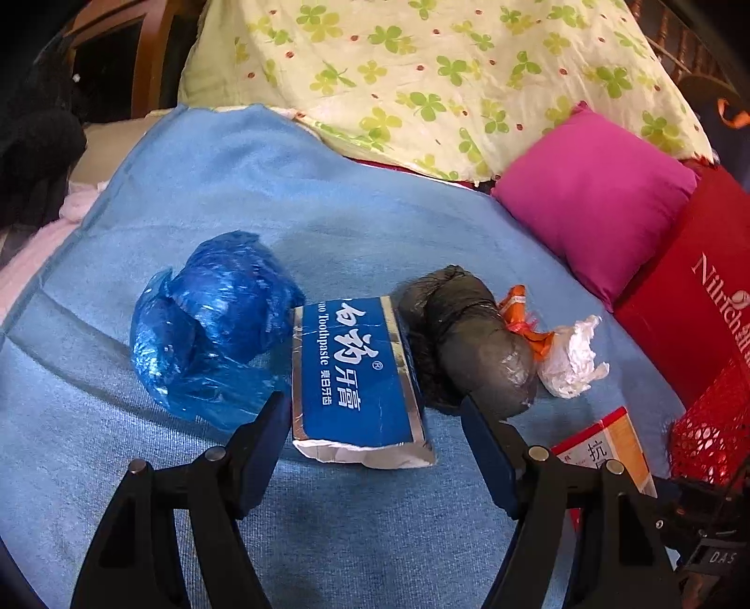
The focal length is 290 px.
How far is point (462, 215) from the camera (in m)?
0.386
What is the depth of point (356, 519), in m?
0.112
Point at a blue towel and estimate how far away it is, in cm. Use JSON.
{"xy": [350, 229], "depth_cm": 27.9}
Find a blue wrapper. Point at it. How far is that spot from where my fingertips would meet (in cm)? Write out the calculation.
Where the fingertips would meet: at (373, 396), depth: about 13.1 cm
Blue wrapper: at (355, 402), depth: about 11.9 cm
Forward = object depth - fingertip depth = 11.9 - 13.1 = -1.2 cm
Right of the fingertips: about -0.8 cm
Down from the fingertips: about 0.0 cm
Total distance = sqrt(forward^2 + right^2 + down^2) = sqrt((-1.2)^2 + (-0.8)^2 + 0.0^2) = 1.4 cm
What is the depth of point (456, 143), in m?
0.613
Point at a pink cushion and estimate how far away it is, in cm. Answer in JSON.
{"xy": [597, 193], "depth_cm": 31.8}
